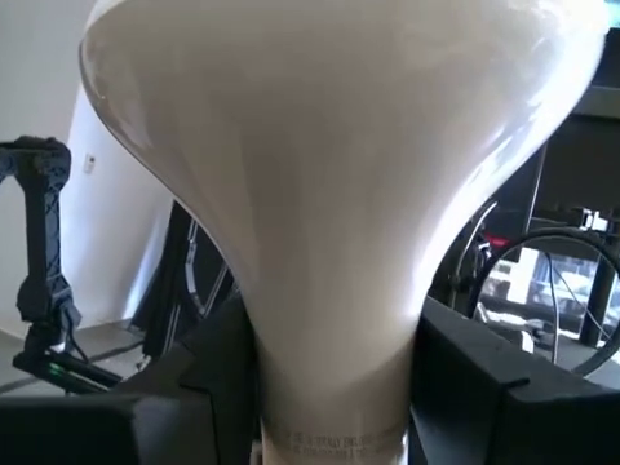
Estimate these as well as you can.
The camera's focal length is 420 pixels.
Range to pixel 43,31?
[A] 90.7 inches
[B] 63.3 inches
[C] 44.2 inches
A

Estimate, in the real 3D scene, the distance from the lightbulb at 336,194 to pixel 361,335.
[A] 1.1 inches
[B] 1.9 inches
A

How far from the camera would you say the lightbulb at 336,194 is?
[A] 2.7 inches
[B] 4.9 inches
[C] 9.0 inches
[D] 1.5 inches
A

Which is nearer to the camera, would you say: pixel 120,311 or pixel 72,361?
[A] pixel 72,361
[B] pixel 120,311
A

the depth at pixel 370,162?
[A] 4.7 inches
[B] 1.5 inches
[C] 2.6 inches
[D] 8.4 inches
C

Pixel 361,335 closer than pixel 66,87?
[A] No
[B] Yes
B

